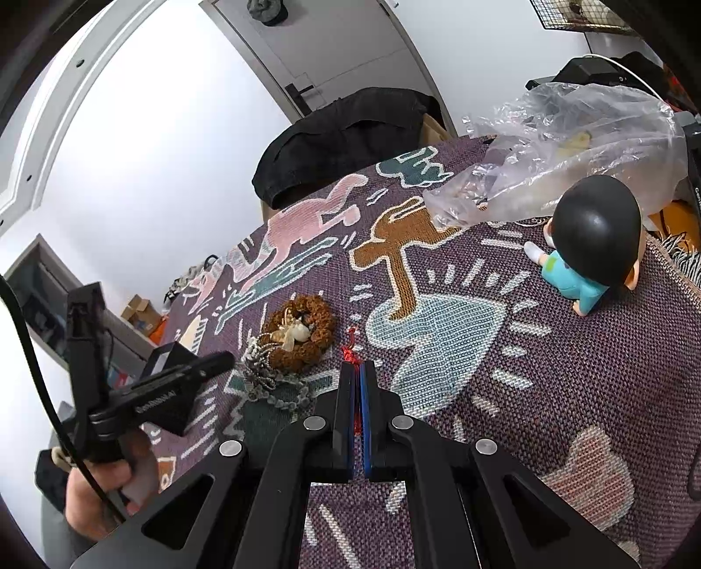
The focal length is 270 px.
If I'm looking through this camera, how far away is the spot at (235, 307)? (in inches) Relative to the camera, the spot at (235, 307) sits at a depth of 15.7 inches.
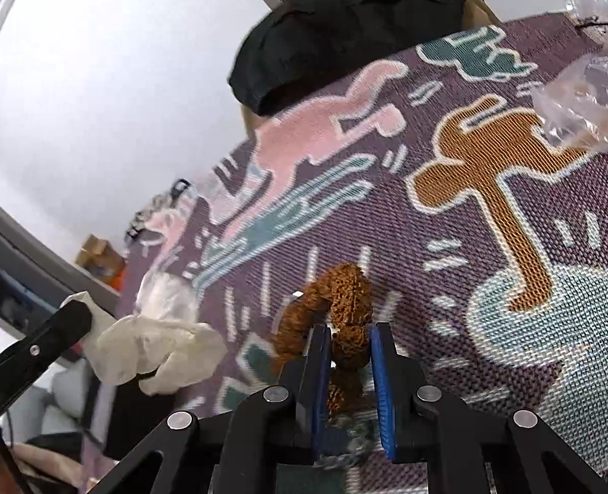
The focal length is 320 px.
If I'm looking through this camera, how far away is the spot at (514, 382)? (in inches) Relative to the camera, the spot at (514, 382) sits at a depth of 4.2 inches.
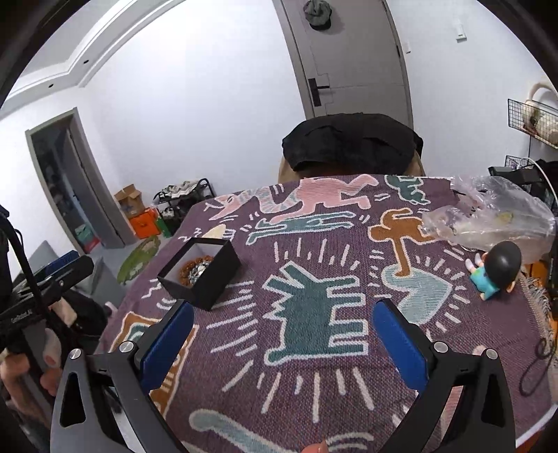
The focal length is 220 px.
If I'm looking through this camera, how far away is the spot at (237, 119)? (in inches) Relative to the camera, the spot at (237, 119) sits at a depth of 61.7 inches.
